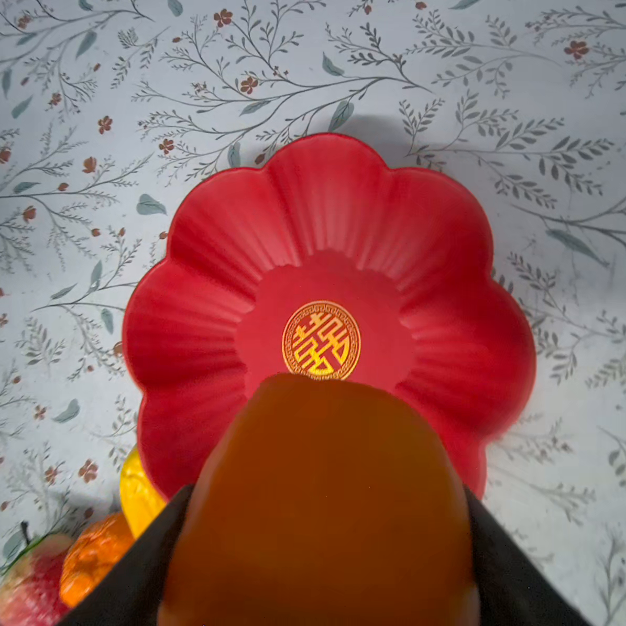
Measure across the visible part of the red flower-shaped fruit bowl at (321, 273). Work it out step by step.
Physical span ≈ 25.1 cm
Edge pixels: (125, 315), (522, 313)
Span in the image = √((522 − 125)² + (315 − 313)²) = 397 px
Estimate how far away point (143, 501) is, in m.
0.229
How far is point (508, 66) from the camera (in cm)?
26.9
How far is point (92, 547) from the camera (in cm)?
23.8
